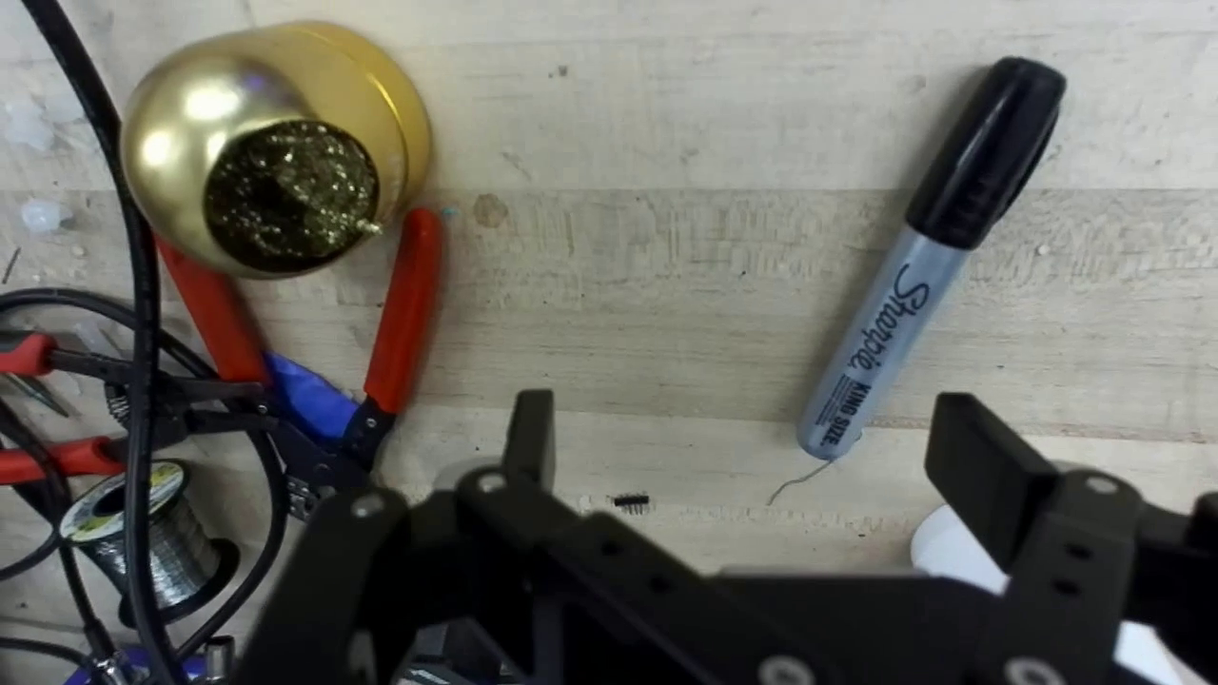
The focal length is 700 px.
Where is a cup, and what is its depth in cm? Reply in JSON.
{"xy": [956, 552], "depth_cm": 26.0}
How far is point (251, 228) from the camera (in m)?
0.189
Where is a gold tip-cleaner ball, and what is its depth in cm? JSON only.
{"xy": [275, 144], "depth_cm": 17.9}
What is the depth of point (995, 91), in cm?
18.5
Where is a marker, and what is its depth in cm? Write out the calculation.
Position in the image: (885, 333)
Edge pixels: (807, 454), (1045, 64)
Size in the image = √((1045 − 807)² + (454 − 64)²) = 457 px
Physical size ≈ 14.1 cm
Depth = focal length × physical size / size in the image = 700 × 14.1 / 457 = 21.6 cm
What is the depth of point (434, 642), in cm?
29.8
